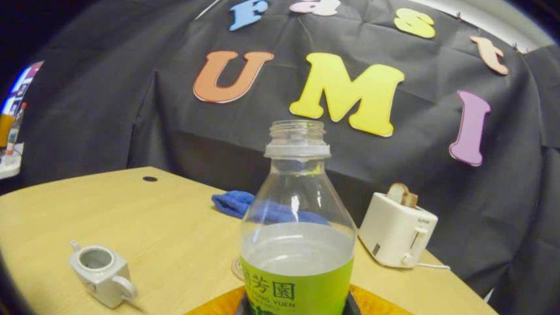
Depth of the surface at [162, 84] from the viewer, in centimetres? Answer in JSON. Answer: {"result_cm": 92.5}
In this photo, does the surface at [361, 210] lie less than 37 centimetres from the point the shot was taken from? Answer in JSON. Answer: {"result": false}
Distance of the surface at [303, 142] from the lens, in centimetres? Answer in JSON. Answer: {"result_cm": 9.8}
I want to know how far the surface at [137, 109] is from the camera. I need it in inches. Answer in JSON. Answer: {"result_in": 36.8}
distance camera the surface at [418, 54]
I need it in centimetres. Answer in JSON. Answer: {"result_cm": 62.3}
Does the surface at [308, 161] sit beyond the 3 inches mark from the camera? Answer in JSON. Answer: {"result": true}
